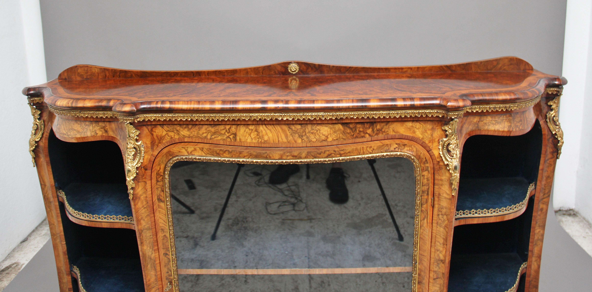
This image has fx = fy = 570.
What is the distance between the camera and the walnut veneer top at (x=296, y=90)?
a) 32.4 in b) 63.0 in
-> b
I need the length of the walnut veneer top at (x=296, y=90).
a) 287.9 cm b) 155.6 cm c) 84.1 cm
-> b
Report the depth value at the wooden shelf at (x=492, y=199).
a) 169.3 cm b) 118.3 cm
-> a
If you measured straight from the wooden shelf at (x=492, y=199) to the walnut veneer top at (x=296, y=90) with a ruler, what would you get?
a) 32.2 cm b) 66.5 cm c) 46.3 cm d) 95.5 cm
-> b
